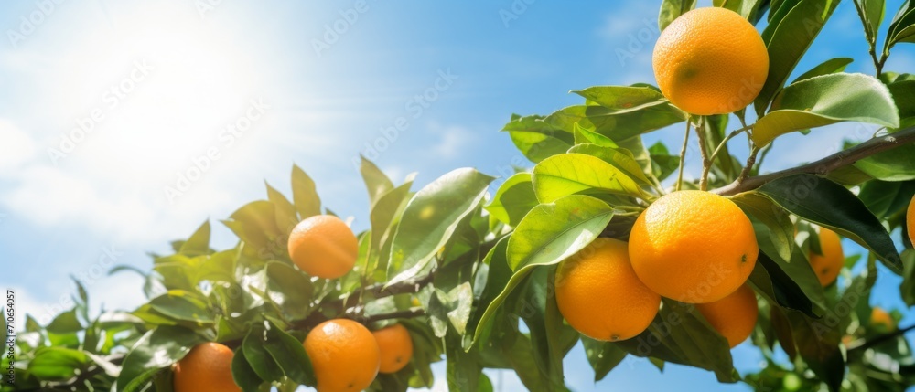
**How much is the width of the orange fruit at pixel (693, 247)?**
The width of the orange fruit at pixel (693, 247) is 3.0 in.

**How big is the fruit stem at pixel (704, 153) along its longest side?**
A ruler laid along the fruit stem at pixel (704, 153) would read about 1.9 in.

**Find the distance between the orange fruit at pixel (693, 247) and the green leaf at pixel (826, 106).**
distance from the orange fruit at pixel (693, 247) to the green leaf at pixel (826, 106) is roughly 4.3 in

